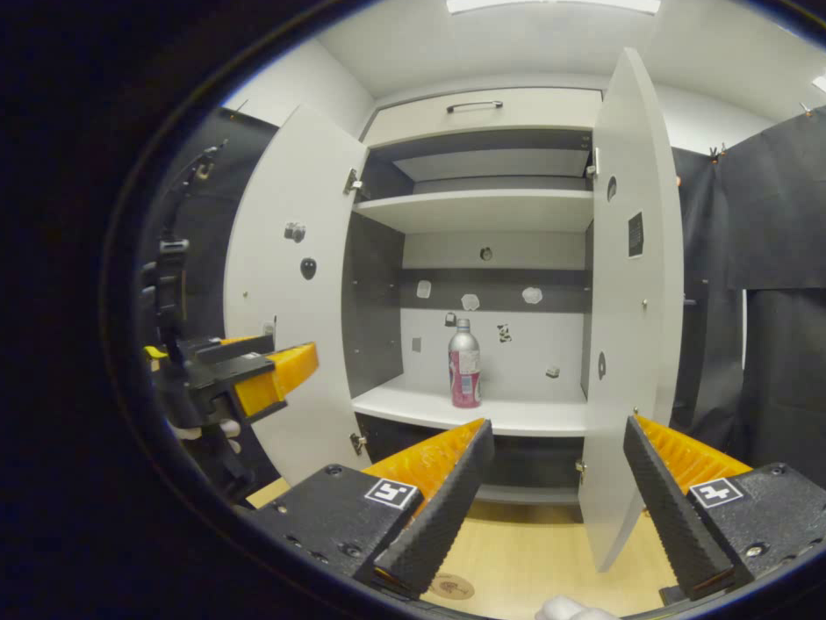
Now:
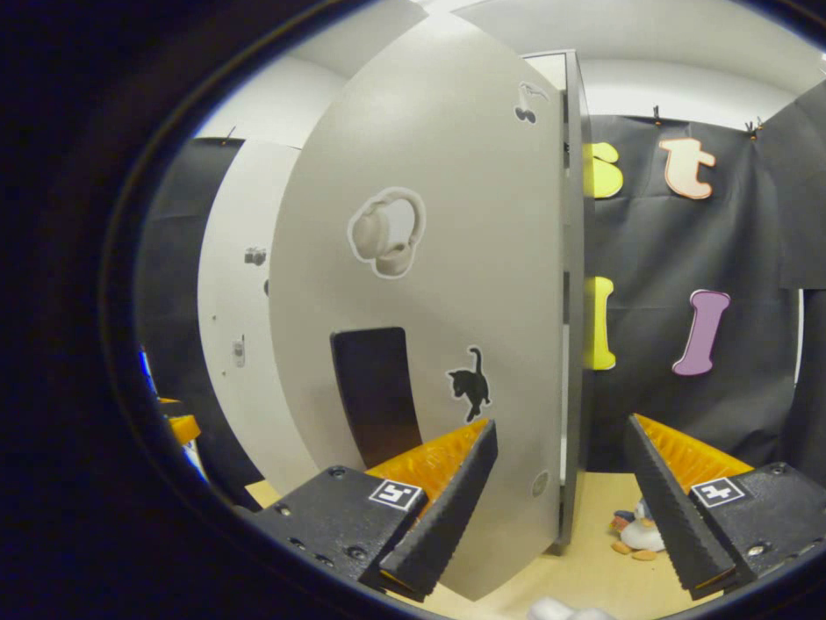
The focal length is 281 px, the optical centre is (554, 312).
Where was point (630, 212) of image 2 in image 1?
hidden
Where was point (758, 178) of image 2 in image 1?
[714, 198]
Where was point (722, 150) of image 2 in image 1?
[686, 172]
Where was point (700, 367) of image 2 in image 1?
hidden
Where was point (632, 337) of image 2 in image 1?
hidden
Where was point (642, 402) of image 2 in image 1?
hidden
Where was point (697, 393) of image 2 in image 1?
hidden
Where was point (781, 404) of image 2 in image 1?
[733, 386]
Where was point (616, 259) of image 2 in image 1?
hidden
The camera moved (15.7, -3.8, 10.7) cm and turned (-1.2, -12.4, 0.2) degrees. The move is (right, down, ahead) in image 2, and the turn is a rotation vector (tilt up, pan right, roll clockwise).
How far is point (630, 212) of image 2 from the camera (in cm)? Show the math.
In image 1: hidden, so can't triangulate
Depth ≈ 75.9 cm
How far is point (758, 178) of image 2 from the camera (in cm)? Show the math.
In image 1: (714, 198)
Lens distortion: too large to triangulate
Depth ≈ 65.7 cm
